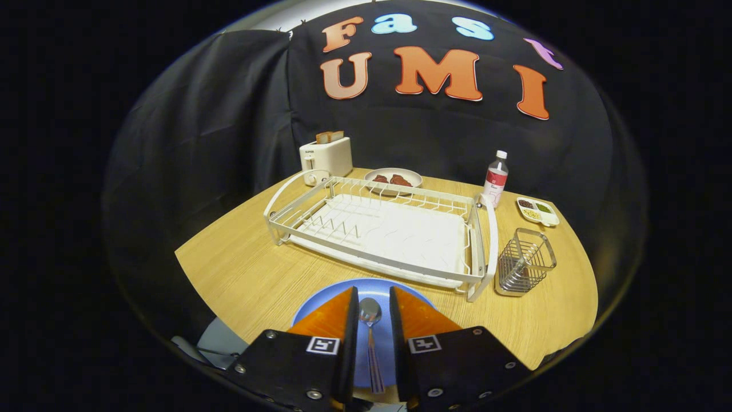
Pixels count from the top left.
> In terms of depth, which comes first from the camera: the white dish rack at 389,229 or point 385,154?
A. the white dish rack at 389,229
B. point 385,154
A
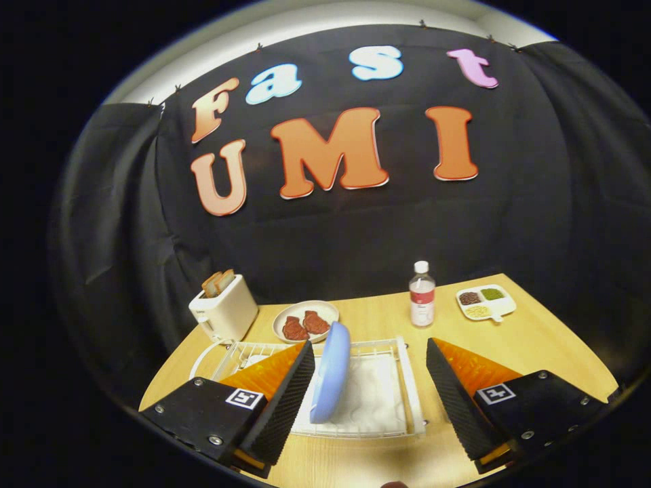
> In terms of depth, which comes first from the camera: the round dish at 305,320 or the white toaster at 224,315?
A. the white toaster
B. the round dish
A
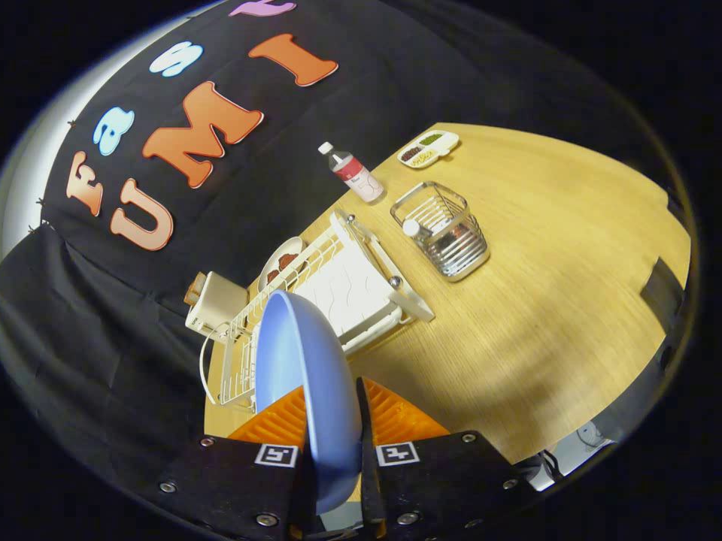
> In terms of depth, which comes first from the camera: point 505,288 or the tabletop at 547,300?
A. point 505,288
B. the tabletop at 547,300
B
